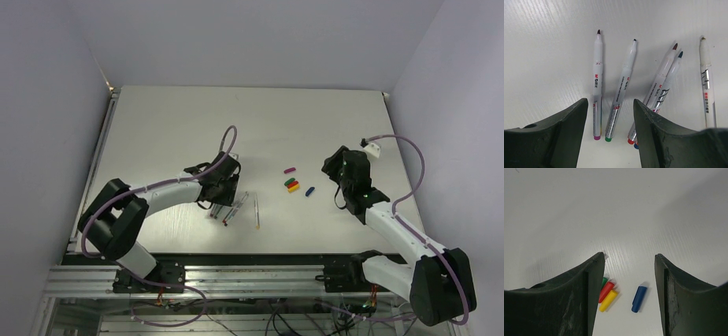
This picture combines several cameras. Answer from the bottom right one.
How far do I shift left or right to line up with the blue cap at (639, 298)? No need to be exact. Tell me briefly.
Just about 8 millimetres right.
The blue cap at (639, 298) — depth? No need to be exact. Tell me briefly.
Around 249 millimetres.
